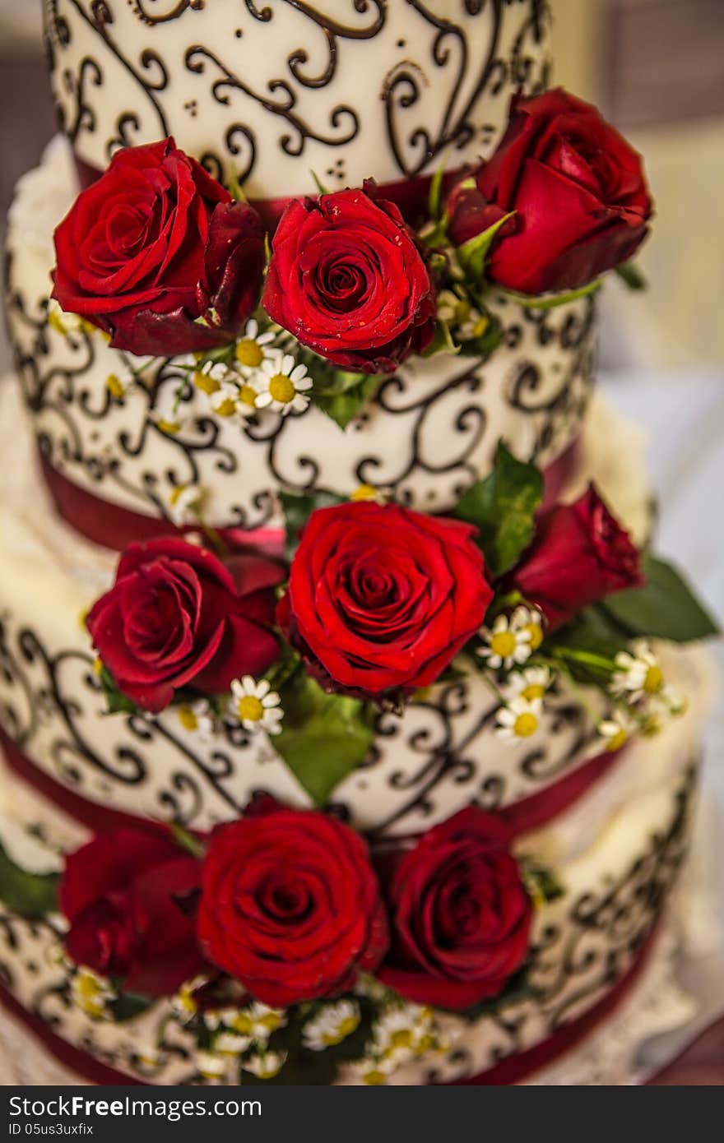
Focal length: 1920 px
Prompt: Could you tell me whether the red rose at 160,255 would fit into a gap 3.2 inches wide? Write 1 for yes and 0 for no.
Response: 1

Prompt: How far is the green leaf at 322,735 from me, looking through this camera? No need to be exact.
Response: 25 inches

Prompt: What's the camera's distance to the red rose at 160,255? No need to be exact.
Response: 23 inches

